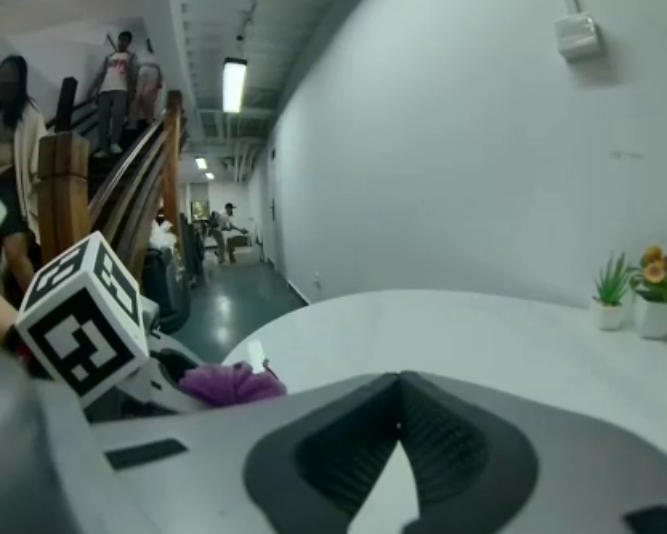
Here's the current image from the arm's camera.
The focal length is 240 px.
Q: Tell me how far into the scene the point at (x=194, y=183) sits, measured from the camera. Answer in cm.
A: about 419.7 cm
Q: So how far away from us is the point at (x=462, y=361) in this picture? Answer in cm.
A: about 28.9 cm
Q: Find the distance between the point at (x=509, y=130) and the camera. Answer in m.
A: about 0.435 m
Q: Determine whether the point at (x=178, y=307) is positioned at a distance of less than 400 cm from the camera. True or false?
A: true
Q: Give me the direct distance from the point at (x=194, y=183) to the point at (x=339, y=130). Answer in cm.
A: about 390.5 cm
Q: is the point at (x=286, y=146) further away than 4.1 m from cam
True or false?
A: false
